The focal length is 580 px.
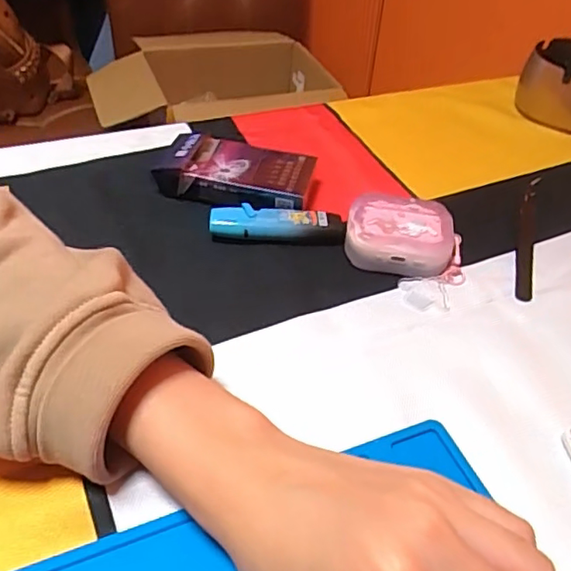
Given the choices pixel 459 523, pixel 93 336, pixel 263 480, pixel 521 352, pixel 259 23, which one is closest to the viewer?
pixel 459 523

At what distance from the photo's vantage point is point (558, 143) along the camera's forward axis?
1.589 feet

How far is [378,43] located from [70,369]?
1.35m

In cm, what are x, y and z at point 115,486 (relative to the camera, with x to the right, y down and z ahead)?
(-7.0, 8.4, 24.2)

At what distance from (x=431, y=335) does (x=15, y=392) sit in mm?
208

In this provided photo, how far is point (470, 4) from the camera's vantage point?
1.37m

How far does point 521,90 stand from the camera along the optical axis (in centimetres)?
53.0

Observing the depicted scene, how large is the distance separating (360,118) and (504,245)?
0.18 meters

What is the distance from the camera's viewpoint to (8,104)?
3.334ft

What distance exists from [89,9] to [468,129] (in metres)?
1.08

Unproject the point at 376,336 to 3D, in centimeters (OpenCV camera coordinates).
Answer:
(5.0, 2.9, 32.1)

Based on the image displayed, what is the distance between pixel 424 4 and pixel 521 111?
94.4 cm

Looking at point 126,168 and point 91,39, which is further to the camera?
point 91,39

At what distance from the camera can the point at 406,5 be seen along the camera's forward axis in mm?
1309

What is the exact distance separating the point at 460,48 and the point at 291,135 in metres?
1.15

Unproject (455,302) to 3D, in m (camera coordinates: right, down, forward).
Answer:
(0.101, 0.010, 0.341)

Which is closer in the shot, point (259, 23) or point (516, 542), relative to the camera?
point (516, 542)

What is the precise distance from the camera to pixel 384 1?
1.30 meters

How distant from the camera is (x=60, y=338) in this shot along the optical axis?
22.9 cm

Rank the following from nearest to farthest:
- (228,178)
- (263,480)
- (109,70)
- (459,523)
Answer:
(459,523) < (263,480) < (228,178) < (109,70)

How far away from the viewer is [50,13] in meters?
1.07

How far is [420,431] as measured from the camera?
273 millimetres
